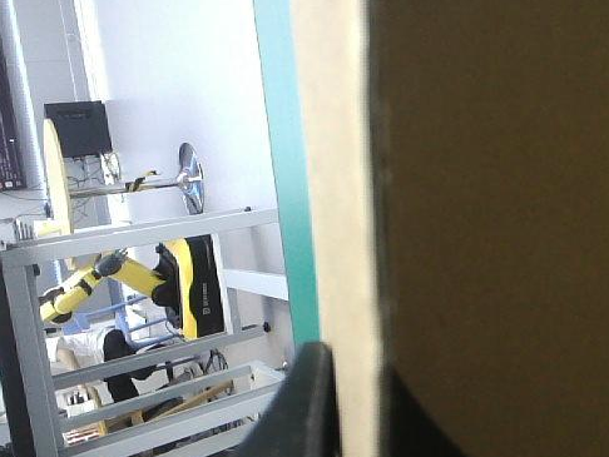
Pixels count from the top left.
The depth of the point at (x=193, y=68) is 320.3 centimeters.
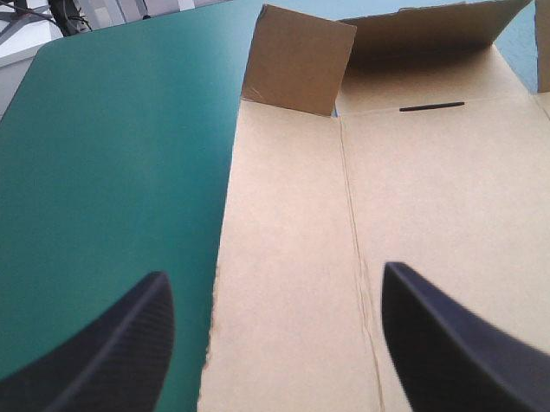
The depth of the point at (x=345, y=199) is 35.2 centimeters.
